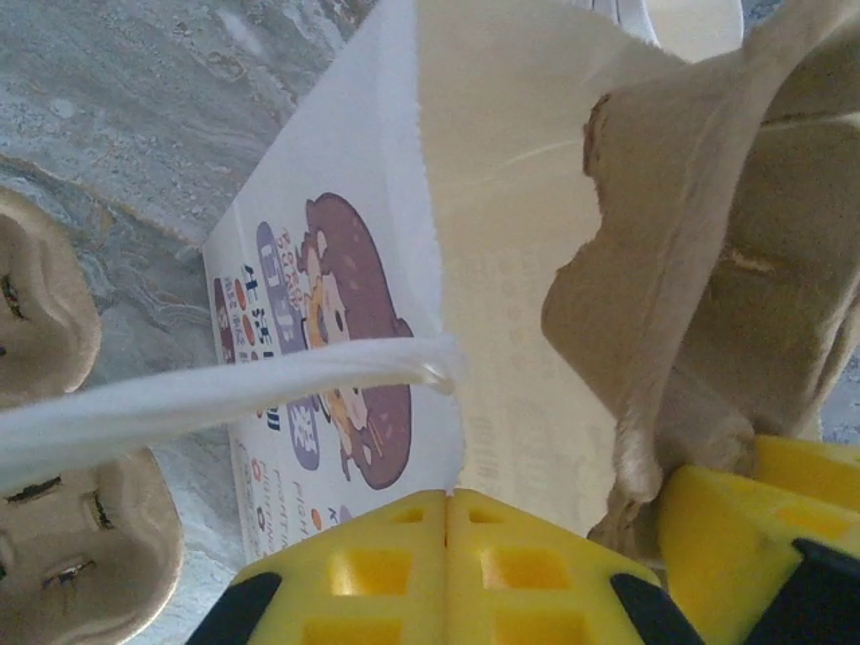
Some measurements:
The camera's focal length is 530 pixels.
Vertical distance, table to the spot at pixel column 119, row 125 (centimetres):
0.0
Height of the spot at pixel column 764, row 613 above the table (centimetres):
30.0
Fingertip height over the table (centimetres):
26.5
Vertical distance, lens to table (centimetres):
34.5
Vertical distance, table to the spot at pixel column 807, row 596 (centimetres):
30.6
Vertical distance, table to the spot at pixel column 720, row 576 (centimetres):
29.1
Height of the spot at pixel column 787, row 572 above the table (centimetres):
30.4
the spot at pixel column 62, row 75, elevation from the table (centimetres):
0.0
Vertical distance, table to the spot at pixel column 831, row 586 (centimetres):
30.9
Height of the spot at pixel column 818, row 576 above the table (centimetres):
30.7
